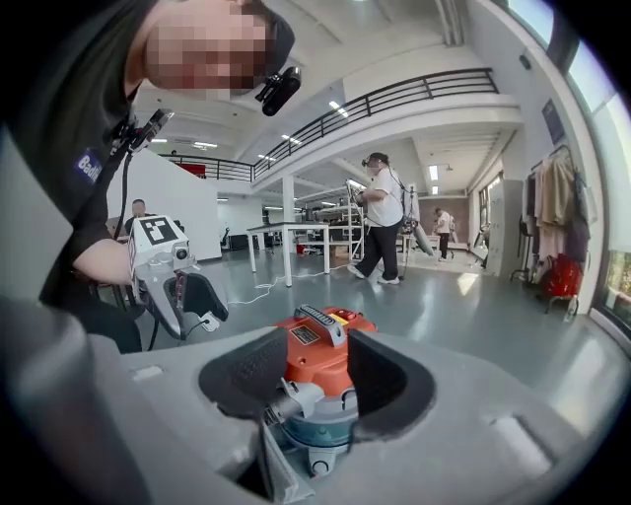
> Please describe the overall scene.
The photo shows a spacious, bright indoor workspace with a glossy grey floor and an upper level bordered by a dark railing. A red-orange and teal appliance sits between the gripper's dark fingers in the foreground, while a person leans in from the left holding a similar device. Other people, a white table and a rack of clothes are visible further back.
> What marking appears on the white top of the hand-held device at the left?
It bears a black-and-white square marker resembling a fiducial tag.
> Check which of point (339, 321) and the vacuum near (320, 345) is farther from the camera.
Point (339, 321) is the more distant one.
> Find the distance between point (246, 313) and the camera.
1.1 metres or so.
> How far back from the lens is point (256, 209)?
About 6.1 metres from the camera.
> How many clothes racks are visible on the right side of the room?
One clothes rack.
